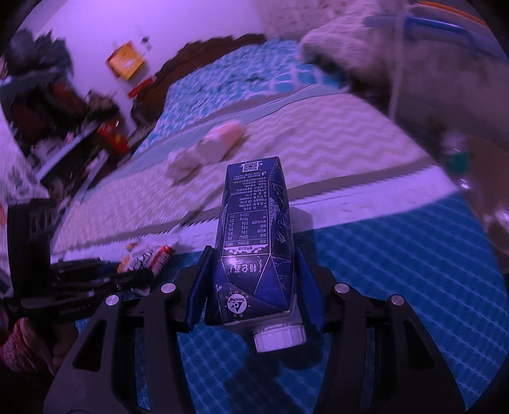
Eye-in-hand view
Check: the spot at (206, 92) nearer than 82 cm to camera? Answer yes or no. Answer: no
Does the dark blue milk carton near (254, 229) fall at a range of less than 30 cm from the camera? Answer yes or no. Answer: yes
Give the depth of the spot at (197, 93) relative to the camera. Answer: 137.4 cm
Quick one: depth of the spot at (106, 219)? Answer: 38.4 cm
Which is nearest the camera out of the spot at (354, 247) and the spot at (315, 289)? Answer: the spot at (315, 289)
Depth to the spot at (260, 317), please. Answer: 7.9 cm
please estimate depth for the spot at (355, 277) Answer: 12.1 cm
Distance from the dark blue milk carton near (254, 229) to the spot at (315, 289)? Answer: 4.8 cm
